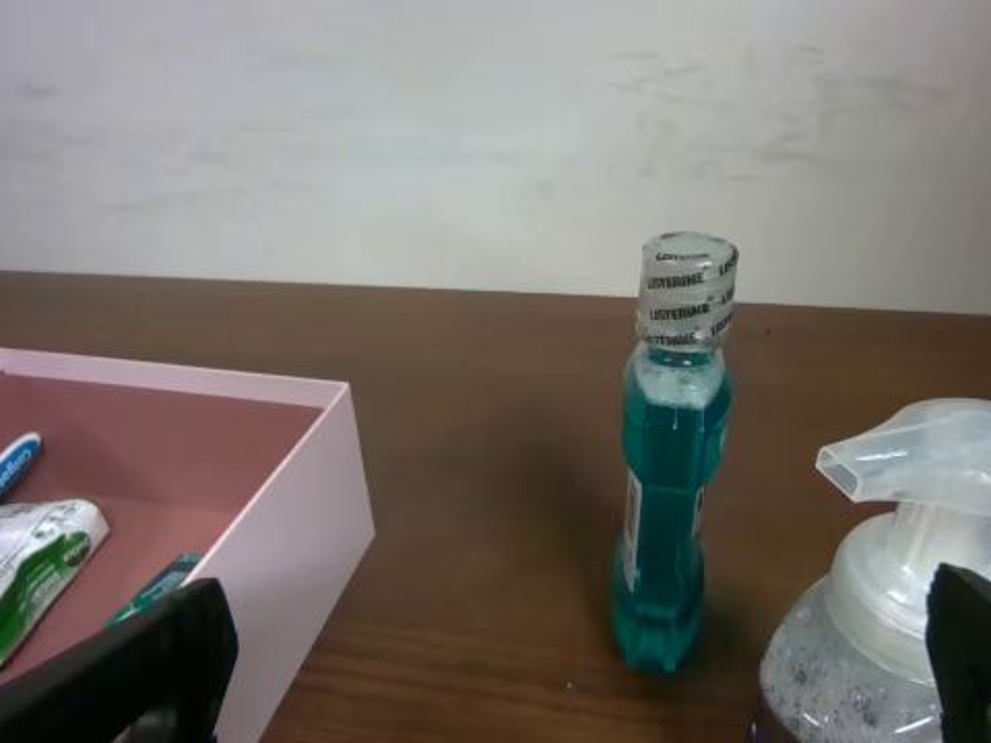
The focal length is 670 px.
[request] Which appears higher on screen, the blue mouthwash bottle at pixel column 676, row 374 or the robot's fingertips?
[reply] the blue mouthwash bottle at pixel column 676, row 374
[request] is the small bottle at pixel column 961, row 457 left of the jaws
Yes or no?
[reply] no
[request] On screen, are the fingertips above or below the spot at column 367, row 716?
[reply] above
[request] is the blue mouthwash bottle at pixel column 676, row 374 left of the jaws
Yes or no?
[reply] no
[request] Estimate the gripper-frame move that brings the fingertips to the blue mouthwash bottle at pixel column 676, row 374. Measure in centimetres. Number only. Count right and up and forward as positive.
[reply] [3.9, -2.0, 12.5]
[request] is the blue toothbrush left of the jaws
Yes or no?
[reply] yes
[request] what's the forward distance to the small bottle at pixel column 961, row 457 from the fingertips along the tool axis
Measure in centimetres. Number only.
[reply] 4.7
